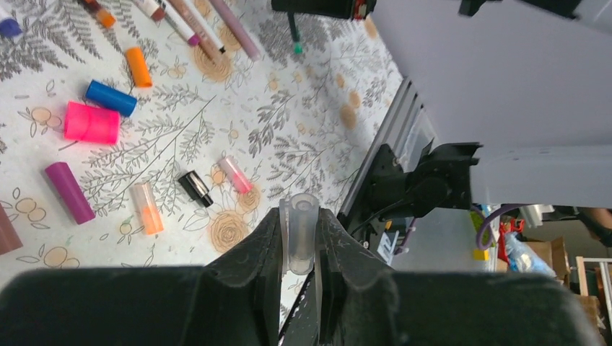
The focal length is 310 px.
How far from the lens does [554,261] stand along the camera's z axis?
3.23 meters

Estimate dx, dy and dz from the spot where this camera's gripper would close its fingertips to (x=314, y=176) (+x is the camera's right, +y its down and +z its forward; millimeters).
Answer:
(11, -19, 239)

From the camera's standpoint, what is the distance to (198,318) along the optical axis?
3.4cm

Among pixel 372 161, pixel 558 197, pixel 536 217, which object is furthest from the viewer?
pixel 536 217

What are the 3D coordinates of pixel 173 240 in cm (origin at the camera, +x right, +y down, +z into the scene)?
(-10.9, 5.2, 25.2)

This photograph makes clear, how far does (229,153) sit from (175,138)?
0.177ft

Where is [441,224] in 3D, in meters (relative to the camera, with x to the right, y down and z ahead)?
(0.274, 0.099, 0.634)

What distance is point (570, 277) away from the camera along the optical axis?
10.353ft

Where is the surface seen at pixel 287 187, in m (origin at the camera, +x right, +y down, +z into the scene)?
(-0.023, 0.013, 0.353)

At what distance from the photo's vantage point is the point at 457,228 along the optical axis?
0.69 metres

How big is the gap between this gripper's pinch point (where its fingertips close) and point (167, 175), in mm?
160

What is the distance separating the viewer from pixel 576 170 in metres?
0.29

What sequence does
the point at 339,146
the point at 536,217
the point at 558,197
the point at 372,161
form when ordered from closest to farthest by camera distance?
the point at 558,197
the point at 339,146
the point at 372,161
the point at 536,217

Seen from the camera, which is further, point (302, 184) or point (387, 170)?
point (387, 170)

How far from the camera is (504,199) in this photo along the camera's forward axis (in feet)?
1.11

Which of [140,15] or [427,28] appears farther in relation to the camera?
[427,28]

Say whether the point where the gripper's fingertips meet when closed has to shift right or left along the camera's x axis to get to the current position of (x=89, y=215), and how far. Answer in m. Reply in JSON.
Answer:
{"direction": "left", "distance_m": 0.143}

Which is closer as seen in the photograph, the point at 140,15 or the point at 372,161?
the point at 140,15

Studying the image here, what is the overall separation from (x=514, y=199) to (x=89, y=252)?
394mm

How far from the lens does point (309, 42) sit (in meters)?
0.43

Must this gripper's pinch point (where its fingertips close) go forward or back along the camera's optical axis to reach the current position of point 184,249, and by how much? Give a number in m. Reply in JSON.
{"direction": "forward", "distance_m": 0.108}

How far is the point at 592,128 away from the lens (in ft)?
1.87

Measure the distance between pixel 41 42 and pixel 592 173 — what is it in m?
0.47

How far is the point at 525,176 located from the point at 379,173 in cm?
19.7

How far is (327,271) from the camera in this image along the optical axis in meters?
0.08

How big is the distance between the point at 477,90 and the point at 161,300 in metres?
0.70

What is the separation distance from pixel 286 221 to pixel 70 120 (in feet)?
0.59
